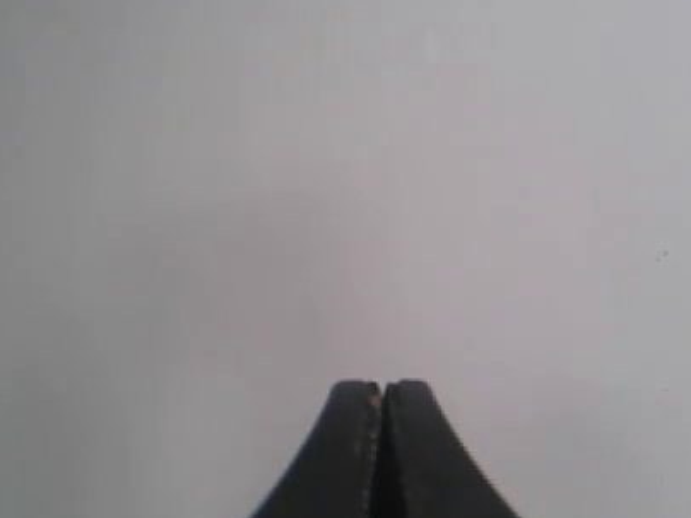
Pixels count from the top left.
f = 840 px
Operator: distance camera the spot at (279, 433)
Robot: 81.2cm
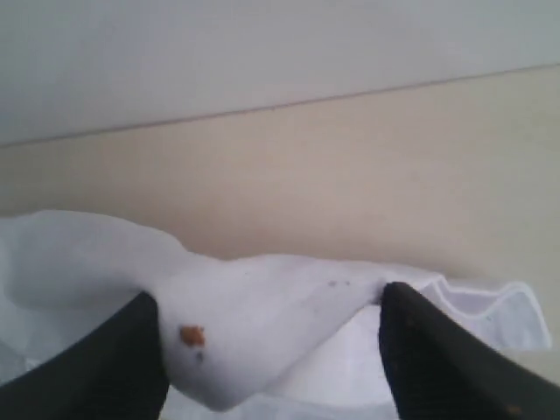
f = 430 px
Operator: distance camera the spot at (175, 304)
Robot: 11.0cm
